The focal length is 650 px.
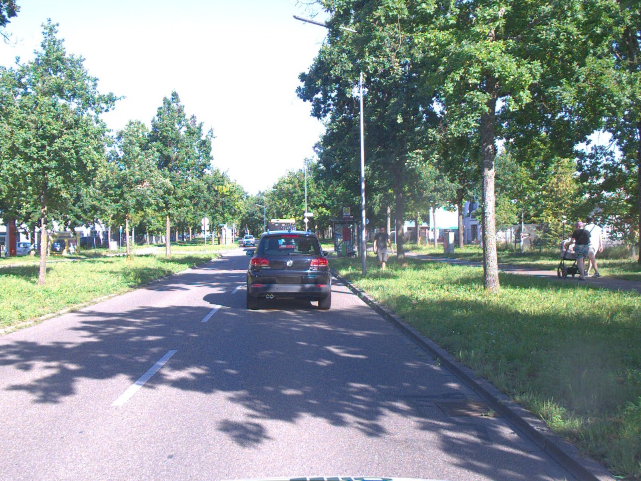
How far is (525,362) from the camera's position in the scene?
7266mm

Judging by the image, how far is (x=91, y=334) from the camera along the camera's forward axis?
10.9 meters

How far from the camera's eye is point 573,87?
519 inches

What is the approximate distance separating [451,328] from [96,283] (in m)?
15.6

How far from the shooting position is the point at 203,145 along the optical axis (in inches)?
1806

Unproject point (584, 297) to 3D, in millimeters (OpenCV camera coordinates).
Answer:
(5185, 1064, 12826)

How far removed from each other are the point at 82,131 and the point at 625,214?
74.4ft

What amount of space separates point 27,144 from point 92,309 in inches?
264

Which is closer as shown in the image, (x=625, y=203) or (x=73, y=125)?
(x=73, y=125)

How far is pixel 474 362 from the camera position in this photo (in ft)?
24.5

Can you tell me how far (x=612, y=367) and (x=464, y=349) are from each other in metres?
1.92

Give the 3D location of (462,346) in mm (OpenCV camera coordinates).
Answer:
(1823, 1292, 8341)

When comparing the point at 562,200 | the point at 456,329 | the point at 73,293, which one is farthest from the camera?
the point at 562,200

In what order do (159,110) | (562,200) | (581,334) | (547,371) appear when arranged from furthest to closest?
(159,110)
(562,200)
(581,334)
(547,371)

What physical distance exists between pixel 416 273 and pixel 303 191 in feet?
179

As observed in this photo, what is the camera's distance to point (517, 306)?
11.9 meters

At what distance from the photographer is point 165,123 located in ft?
135

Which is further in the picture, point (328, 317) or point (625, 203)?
point (625, 203)

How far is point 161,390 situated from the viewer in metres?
6.52

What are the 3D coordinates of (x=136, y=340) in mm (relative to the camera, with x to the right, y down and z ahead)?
(-2816, 1460, 9866)

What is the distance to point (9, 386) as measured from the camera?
701 centimetres

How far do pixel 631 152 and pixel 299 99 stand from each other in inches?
560
